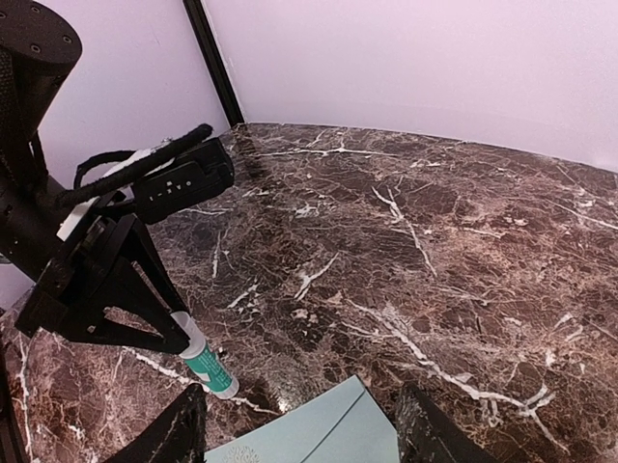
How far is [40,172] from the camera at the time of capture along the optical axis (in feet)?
0.465

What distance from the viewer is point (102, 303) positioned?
152 mm

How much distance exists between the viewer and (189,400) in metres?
0.080

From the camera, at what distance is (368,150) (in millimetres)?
503

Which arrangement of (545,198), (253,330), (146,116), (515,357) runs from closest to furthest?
(515,357)
(253,330)
(545,198)
(146,116)

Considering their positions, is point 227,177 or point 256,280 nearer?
point 227,177

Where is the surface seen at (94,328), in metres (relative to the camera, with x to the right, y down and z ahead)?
(-0.120, 0.056, 0.163)

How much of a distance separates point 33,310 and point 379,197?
375 mm

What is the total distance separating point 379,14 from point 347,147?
0.758 feet

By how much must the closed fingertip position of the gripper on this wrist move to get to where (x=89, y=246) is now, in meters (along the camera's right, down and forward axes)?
(-0.108, -0.045, 0.053)

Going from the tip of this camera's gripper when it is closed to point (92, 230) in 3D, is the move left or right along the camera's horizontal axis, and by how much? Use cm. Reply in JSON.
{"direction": "left", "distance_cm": 11.2}

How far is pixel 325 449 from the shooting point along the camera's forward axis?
0.198 meters

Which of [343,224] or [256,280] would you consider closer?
[256,280]

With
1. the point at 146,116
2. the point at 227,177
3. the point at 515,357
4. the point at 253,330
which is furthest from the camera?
the point at 146,116

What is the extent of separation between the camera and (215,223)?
1.507 feet

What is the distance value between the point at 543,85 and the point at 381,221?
0.320 metres

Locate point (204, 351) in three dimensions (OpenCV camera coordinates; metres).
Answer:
(-0.067, 0.084, 0.216)

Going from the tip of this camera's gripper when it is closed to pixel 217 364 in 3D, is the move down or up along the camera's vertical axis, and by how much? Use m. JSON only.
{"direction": "down", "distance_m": 0.047}

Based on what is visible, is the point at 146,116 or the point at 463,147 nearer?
the point at 463,147

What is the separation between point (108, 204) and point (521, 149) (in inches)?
21.39

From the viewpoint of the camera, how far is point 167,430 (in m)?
0.065

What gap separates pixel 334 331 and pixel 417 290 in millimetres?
84

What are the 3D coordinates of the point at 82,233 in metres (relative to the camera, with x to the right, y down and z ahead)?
(-0.113, 0.001, 0.146)

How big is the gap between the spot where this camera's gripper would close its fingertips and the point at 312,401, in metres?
0.157

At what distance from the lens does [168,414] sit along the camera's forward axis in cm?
7.2

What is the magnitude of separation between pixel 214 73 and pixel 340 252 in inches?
24.42

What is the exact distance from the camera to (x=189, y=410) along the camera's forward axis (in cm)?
7.8
